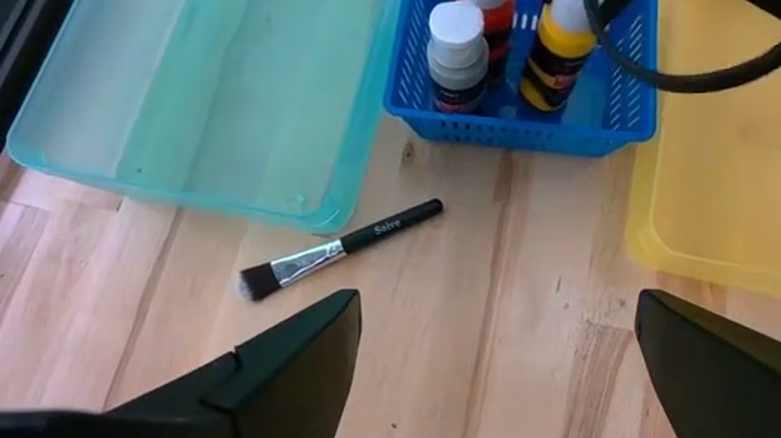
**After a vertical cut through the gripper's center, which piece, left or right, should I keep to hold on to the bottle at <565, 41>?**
Right.

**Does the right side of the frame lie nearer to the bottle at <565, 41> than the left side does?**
Yes.

